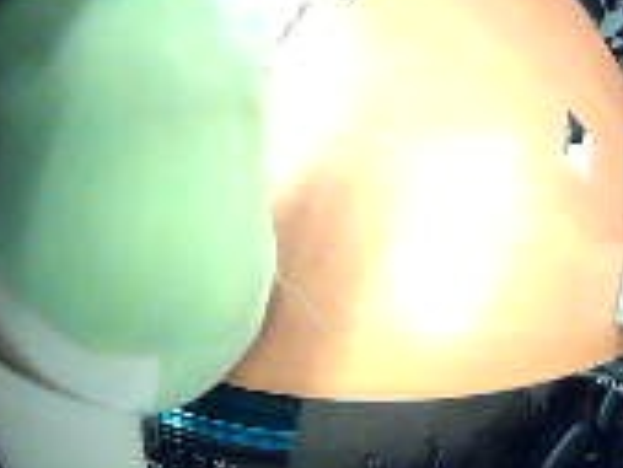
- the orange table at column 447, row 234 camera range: 17.1 inches.
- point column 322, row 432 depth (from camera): 47.9 inches.
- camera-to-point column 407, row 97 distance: 16.2 inches.
